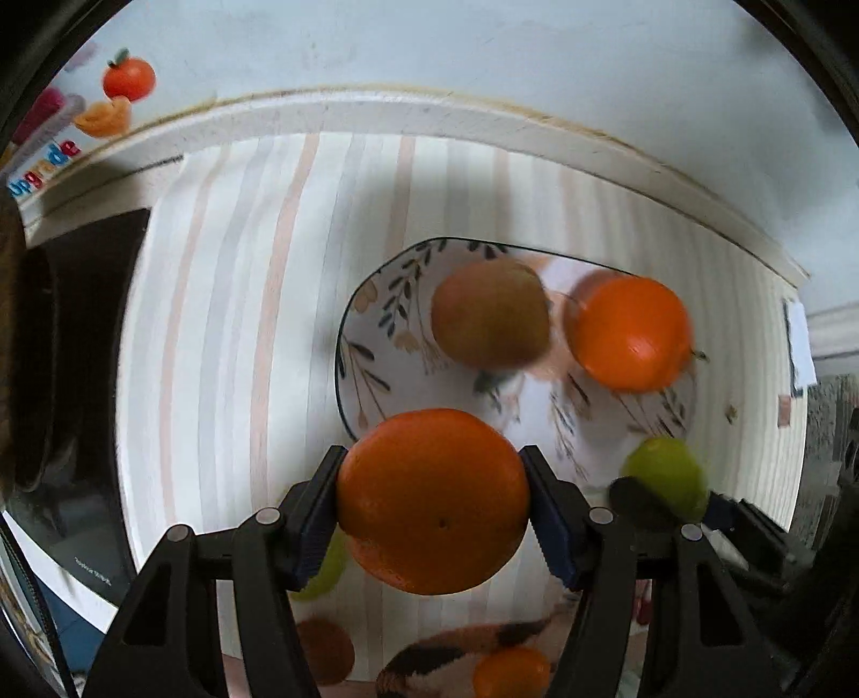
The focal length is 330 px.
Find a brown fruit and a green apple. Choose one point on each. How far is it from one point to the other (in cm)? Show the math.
Brown fruit: pixel (490, 308), depth ≈ 16.0 cm
Green apple: pixel (663, 464), depth ≈ 11.8 cm
Offset in the image plane ≈ 10.6 cm
Depth offset = 16.0 - 11.8 = 4.2 cm
Total distance = √(offset in the image plane² + depth offset²) = √(10.6² + 4.2²) = 11.4 cm
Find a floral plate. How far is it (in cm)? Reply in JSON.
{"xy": [392, 369], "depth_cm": 20.3}
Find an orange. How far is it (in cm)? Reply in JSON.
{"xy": [434, 495], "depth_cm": 8.0}
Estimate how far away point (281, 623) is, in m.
0.039
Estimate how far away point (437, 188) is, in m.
0.230
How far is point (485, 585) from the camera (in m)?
0.208
